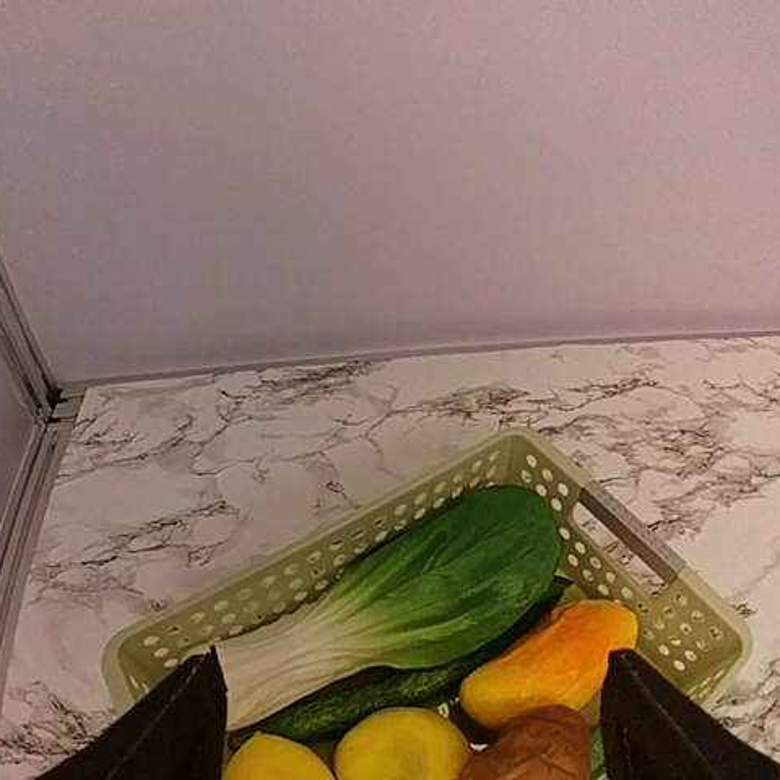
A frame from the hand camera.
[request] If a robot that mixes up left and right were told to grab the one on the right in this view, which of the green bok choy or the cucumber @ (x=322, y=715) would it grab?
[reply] The cucumber
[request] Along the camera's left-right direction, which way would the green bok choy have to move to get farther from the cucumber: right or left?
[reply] Right
